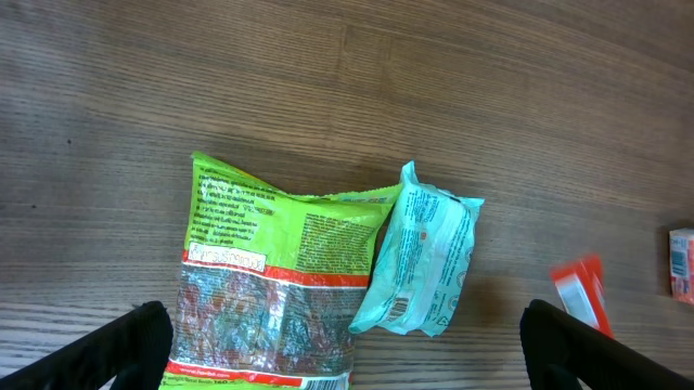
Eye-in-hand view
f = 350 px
With x right, y down, z forward as the camera axes, give the position of the small barcode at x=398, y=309 relative to the gripper's fingertips in mm. -> 36, 45, 151
